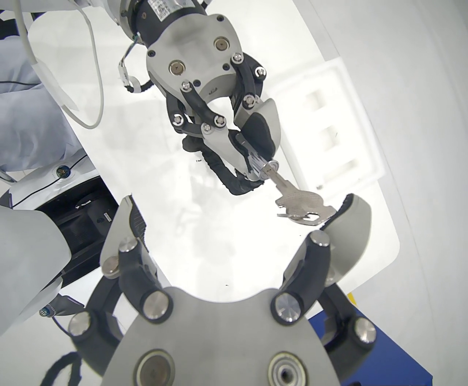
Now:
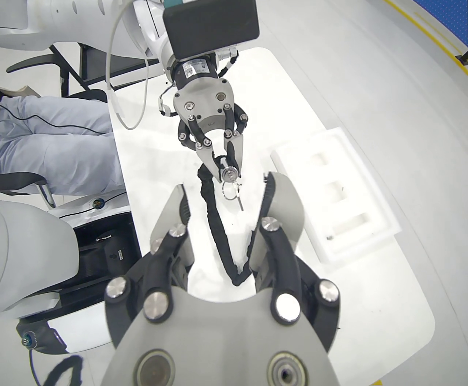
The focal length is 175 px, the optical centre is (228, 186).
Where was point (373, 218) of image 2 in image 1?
[361, 162]
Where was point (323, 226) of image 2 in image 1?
[314, 177]
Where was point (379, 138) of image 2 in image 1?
[366, 57]
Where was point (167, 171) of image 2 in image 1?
[135, 131]
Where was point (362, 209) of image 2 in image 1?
[352, 156]
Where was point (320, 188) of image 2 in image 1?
[314, 136]
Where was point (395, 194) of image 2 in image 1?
[374, 120]
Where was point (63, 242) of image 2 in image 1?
[43, 234]
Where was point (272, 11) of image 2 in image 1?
out of view
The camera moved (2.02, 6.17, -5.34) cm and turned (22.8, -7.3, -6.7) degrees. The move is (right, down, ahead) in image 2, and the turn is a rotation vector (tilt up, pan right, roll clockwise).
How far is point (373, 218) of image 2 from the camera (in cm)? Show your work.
In image 1: (361, 162)
Lens distortion: too large to triangulate
Depth ≈ 40.4 cm
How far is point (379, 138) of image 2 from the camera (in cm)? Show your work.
In image 1: (366, 57)
Lens distortion: too large to triangulate
Depth ≈ 118.4 cm
